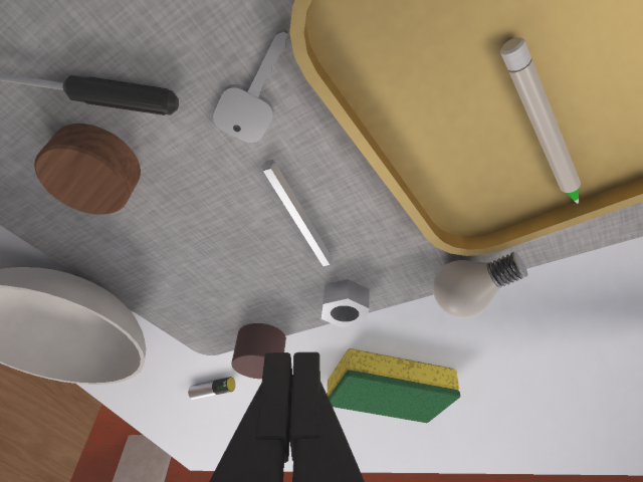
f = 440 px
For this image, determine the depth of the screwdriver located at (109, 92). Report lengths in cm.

The z-distance from the camera to the screwdriver located at (109, 92) is 19.9 centimeters.

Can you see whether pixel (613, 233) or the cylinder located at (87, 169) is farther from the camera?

Depth comparison of pixel (613, 233) and the cylinder located at (87, 169): the farther is pixel (613, 233).

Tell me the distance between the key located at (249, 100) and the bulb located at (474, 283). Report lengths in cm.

The straight-line distance between the key located at (249, 100) and the bulb located at (474, 283) is 16.4 centimeters.

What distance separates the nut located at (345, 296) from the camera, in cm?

From the look of it, the nut located at (345, 296) is 29.6 centimeters from the camera.

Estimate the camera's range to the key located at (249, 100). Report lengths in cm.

The estimated depth of the key located at (249, 100) from the camera is 20.6 centimeters.

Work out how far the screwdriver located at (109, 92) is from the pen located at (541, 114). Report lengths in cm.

Between the screwdriver located at (109, 92) and the pen located at (541, 114), the distance is 19.4 centimeters.

